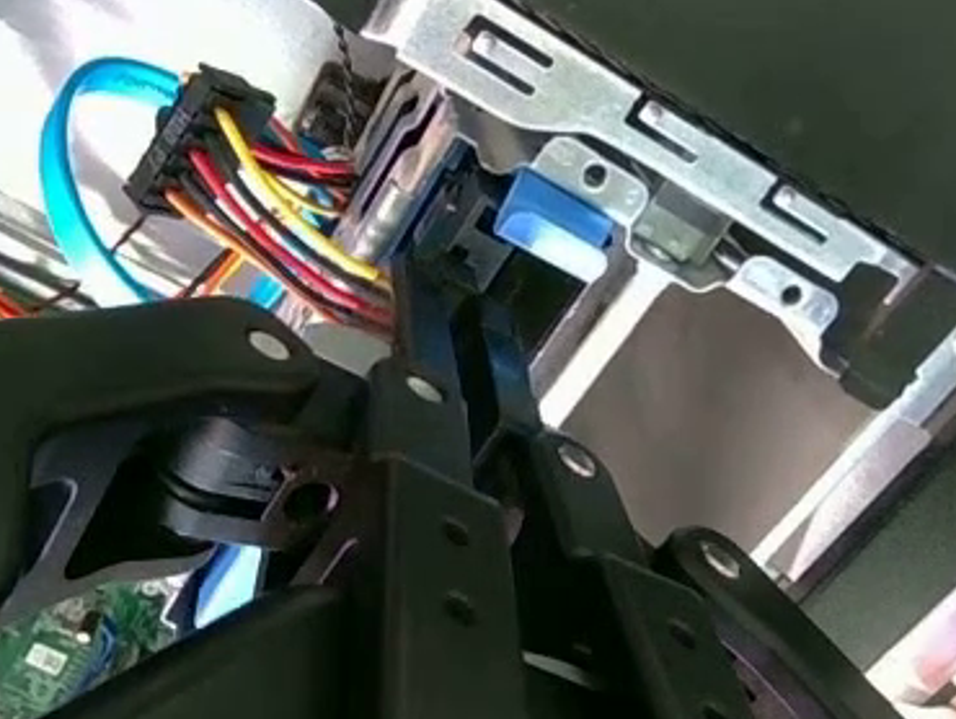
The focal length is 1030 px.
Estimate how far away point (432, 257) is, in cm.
16.2
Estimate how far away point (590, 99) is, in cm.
12.9
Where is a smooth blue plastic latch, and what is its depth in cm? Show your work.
Pixel: (546, 221)
Endpoints: (507, 200), (603, 250)
Size in the image = √((603 - 507)² + (250 - 200)²) = 108 px
Actual size ≈ 1.5 cm
Depth = focal length · actual size / size in the image = 1030 · 1.5 / 108 = 14.3 cm
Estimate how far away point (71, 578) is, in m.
0.101
